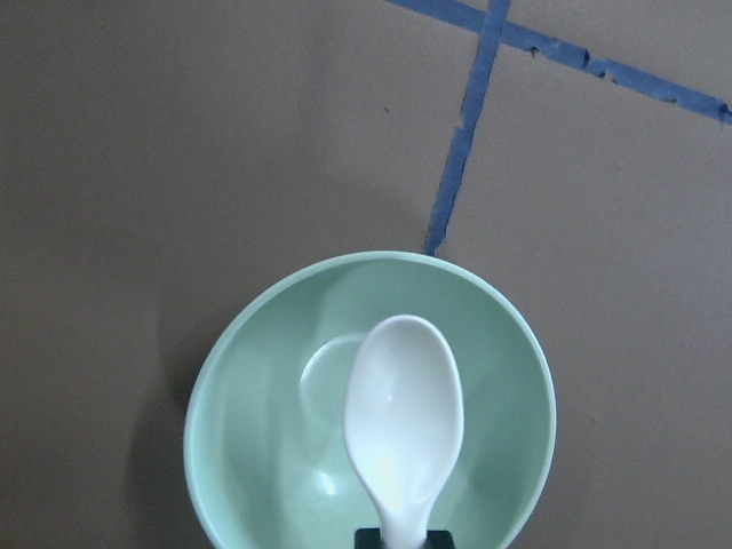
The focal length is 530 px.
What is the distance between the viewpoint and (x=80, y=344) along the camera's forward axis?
0.223 m

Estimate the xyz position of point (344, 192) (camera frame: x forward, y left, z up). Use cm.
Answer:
(23.5, 1.0, 3.8)

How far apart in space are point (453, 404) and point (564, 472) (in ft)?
0.499

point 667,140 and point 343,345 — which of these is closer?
point 343,345

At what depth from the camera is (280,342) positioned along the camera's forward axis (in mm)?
214

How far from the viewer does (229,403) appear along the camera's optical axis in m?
0.199

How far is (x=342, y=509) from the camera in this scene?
9.01 inches

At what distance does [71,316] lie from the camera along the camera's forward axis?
22.1 cm

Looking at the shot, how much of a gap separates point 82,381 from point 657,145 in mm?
286

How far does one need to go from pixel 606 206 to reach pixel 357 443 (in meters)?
0.180

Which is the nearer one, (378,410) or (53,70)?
(378,410)

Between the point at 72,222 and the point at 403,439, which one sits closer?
the point at 403,439

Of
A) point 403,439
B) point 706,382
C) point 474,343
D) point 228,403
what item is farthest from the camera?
point 706,382

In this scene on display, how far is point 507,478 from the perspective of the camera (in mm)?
214

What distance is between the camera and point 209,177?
225mm

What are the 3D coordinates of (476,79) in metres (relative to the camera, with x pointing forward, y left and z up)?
(0.240, -0.050, 0.090)

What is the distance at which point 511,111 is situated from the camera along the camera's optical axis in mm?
245

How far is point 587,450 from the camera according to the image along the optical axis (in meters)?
0.272

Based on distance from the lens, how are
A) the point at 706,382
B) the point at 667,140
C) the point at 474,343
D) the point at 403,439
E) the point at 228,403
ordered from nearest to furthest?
the point at 403,439 < the point at 228,403 < the point at 474,343 < the point at 667,140 < the point at 706,382

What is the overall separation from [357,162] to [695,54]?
17.6cm

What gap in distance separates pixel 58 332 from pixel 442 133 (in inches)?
7.29

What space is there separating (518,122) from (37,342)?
230 millimetres

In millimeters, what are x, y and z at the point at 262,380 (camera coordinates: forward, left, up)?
(215, 42, -41)
